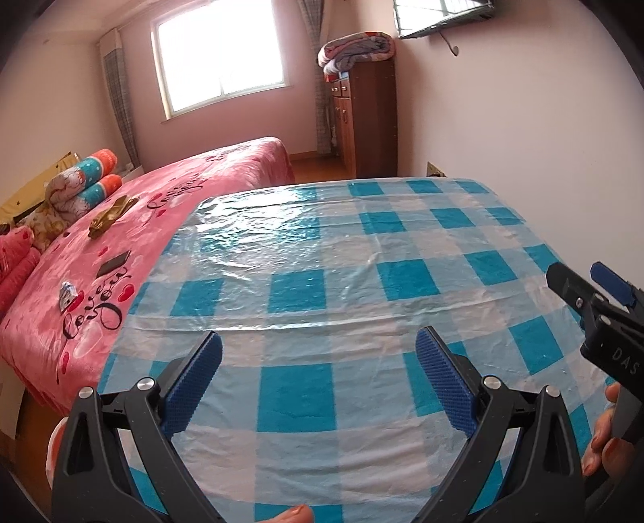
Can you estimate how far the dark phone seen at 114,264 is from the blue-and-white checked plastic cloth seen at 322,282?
~68.0 cm

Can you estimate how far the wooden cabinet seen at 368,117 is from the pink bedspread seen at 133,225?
~144.5 cm

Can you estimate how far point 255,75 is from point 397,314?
~280.8 cm

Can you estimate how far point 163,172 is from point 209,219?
~146.0 cm

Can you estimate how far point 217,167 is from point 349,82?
~95.0 cm

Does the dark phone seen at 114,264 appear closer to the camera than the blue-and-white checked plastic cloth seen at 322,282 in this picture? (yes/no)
no

